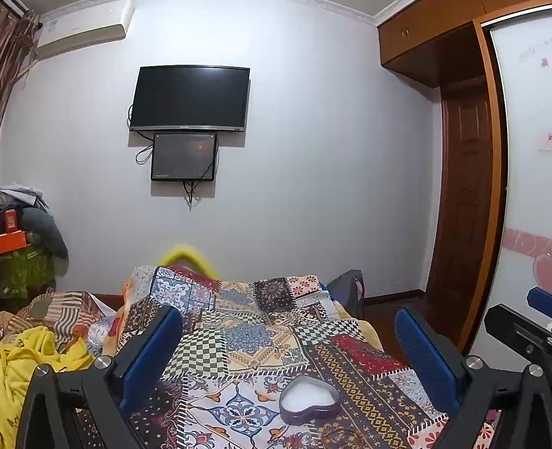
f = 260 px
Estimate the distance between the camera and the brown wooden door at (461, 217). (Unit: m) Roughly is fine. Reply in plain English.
Around 1.7 m.
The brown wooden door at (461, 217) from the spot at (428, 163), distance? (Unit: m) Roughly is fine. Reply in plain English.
The distance is about 0.6 m.
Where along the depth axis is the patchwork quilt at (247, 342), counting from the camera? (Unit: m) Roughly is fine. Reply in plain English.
Somewhere near 0.5 m.
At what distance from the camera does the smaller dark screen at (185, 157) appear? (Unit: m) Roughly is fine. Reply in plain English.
It's 1.4 m away.
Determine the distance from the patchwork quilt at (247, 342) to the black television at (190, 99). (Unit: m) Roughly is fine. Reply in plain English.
~1.4 m
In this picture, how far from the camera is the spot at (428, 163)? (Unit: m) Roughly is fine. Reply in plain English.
Approximately 2.0 m.
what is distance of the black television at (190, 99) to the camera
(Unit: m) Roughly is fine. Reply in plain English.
1.4 m, roughly.
